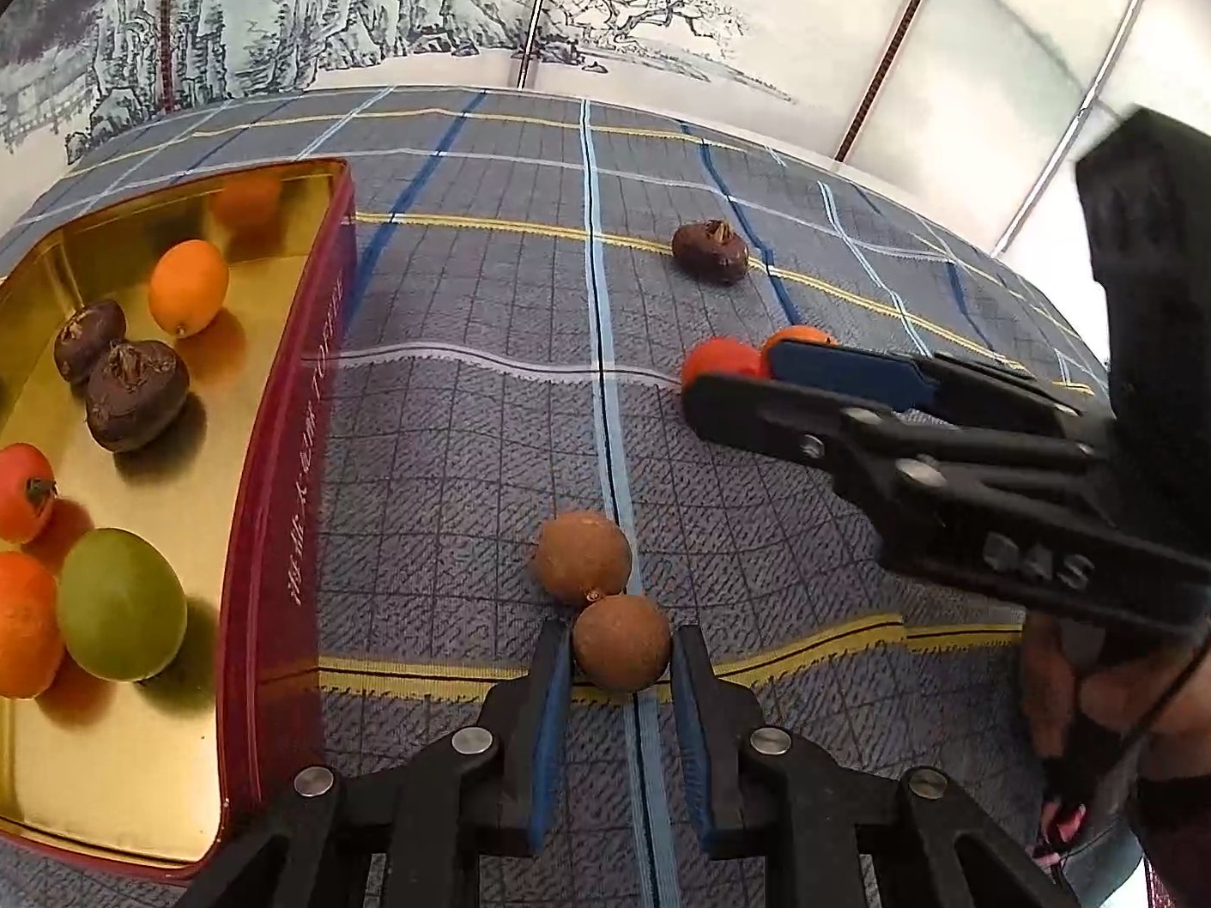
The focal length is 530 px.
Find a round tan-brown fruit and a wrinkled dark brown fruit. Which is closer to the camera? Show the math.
Round tan-brown fruit: pixel (619, 637), depth ≈ 10.8 cm
Wrinkled dark brown fruit: pixel (710, 250), depth ≈ 23.0 cm
Comparison: 10.8 < 23.0
Closer to the camera: round tan-brown fruit
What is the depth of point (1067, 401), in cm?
12.1
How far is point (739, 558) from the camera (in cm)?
15.6
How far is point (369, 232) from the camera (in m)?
0.210
